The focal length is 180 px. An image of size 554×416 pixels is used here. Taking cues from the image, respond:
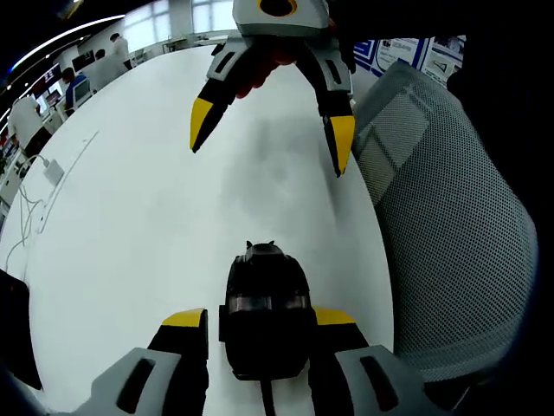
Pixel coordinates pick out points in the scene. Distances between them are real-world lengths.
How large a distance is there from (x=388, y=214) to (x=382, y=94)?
0.22 meters

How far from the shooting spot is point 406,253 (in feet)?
0.59

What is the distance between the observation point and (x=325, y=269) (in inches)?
6.76

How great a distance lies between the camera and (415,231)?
0.17 metres

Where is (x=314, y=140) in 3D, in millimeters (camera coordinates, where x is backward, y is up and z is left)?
(-268, 122, -74)

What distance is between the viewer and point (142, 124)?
0.28m

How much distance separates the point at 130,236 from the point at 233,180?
143mm

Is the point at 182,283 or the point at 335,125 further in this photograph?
the point at 182,283

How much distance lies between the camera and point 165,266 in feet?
0.52

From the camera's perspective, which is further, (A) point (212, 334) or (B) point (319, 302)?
(B) point (319, 302)

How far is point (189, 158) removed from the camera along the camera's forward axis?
0.23 meters

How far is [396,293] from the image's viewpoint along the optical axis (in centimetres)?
17.4

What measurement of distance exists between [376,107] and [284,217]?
28.2 centimetres

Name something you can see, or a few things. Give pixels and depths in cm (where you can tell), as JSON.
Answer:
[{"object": "tape measure", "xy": [266, 312], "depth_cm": 7.3}, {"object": "grey mesh chair", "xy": [450, 235]}]

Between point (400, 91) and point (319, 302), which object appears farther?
point (400, 91)

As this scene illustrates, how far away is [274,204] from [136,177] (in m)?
0.20

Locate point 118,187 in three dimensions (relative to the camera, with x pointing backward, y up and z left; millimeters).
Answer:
(-199, 44, 218)

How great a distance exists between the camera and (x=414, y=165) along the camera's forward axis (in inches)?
7.28
